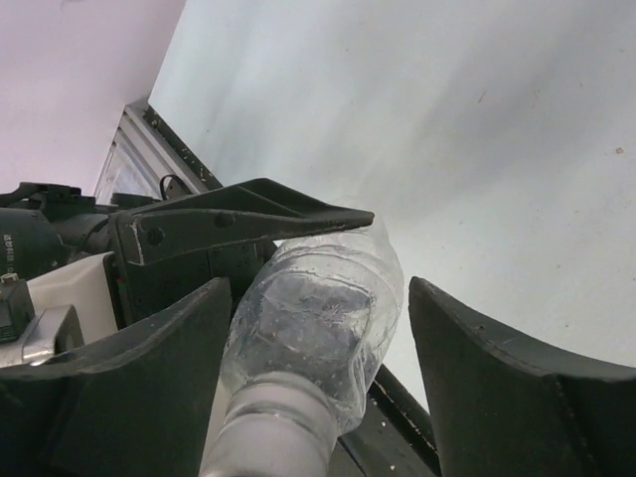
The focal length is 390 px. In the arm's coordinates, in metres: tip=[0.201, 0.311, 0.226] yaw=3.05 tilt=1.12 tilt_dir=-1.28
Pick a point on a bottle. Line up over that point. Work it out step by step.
Bottle: at (318, 319)
Where the gripper would land: (358, 283)
Offset right in the picture ≈ -0.008 m
Offset up in the picture ≈ -0.015 m
Picture right, in the arm's axes = (cos(yaw), sin(yaw)) = (cos(3.05), sin(3.05)) = (-0.996, 0.091)
Picture up, in the arm's axes = (-sin(yaw), cos(yaw)) = (-0.091, -0.996)
Move = offset right * picture right + offset up * picture up = -0.008 * (-0.996, 0.091) + (-0.015) * (-0.091, -0.996) = (0.009, 0.014) m
New position = tip + move = (0.201, 0.311) + (0.009, 0.014) = (0.210, 0.325) m
Length of the move = sqrt(0.009^2 + 0.014^2) = 0.017 m
Lined up already (within 0.02 m)? 0.017 < 0.02, so yes
